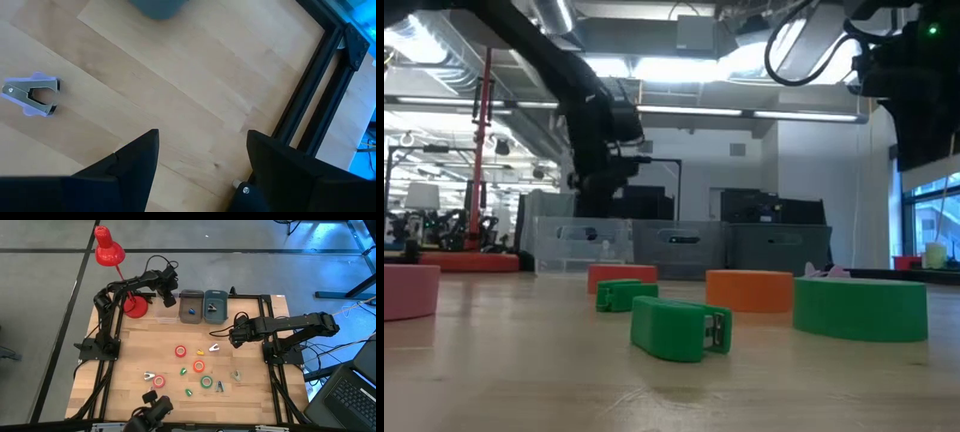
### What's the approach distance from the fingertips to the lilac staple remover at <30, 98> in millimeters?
93

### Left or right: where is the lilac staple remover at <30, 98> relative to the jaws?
left

